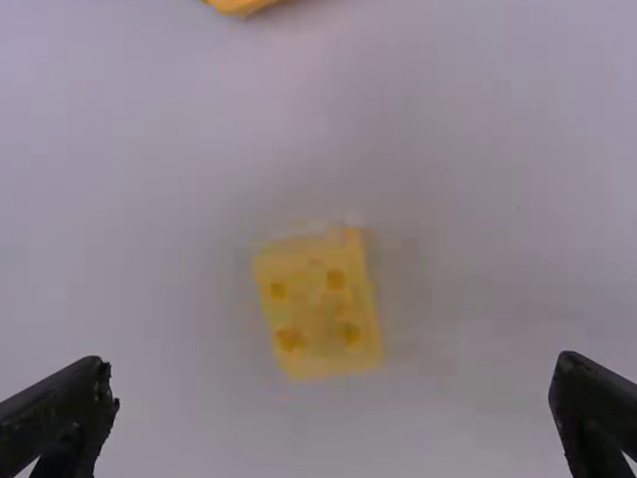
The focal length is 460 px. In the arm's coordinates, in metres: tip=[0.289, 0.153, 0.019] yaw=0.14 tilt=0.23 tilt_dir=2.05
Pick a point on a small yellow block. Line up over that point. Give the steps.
Small yellow block: at (316, 302)
Spot straight below the gripper: (341, 308)
Error right in the image ≈ -0.008 m
Error up in the image ≈ 0.001 m
Image right, in the arm's axes = (cos(yaw), sin(yaw)) = (cos(0.14), sin(0.14)) = (0.990, 0.140)
Image up, in the arm's axes = (-sin(yaw), cos(yaw)) = (-0.140, 0.990)
Move = error right * image right + error up * image up = -0.008 * (0.990, 0.140) + 0.001 * (-0.140, 0.990) = (-0.008, 0.000) m
Target = tip + move = (0.289, 0.153) + (-0.008, 0.000) = (0.281, 0.153) m
Length of the move = sqrt((-0.008)^2 + 0.000^2) = 0.008 m
Already lined up (within 0.02 m)? 0.008 < 0.02, so yes
